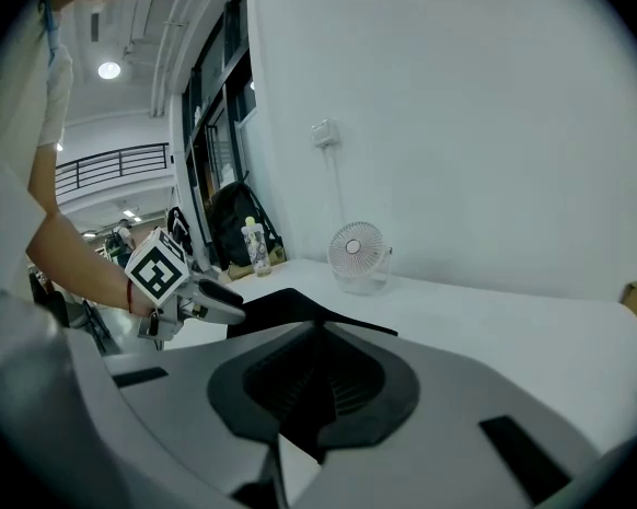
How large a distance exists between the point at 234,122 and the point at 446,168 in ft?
6.624

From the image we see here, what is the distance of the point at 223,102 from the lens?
1302 mm

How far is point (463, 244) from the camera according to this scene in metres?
0.365

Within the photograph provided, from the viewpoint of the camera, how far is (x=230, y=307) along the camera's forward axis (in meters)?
0.251

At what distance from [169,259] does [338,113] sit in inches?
25.30

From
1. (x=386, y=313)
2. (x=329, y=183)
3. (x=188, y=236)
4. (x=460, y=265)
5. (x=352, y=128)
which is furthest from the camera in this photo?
(x=188, y=236)

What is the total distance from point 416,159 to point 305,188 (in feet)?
1.480

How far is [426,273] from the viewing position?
460mm

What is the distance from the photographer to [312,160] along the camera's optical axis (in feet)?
1.998

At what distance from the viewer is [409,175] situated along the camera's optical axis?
407 millimetres

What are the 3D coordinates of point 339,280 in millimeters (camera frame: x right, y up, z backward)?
(64, -79, -492)

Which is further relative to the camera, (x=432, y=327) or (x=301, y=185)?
(x=301, y=185)

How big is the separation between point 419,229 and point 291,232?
570 millimetres

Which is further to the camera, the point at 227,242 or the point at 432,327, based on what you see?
the point at 227,242

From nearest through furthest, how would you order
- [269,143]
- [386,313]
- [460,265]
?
1. [386,313]
2. [460,265]
3. [269,143]

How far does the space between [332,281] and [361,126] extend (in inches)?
20.39

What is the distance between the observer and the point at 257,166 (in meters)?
1.393

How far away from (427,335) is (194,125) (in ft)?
13.102

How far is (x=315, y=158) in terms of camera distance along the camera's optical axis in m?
0.596

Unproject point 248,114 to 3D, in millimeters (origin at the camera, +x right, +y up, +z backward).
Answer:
(-700, 1387, -1251)

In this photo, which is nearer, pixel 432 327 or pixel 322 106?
pixel 432 327

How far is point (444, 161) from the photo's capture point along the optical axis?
0.332m

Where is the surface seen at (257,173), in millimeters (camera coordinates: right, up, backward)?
(-587, 774, -1427)
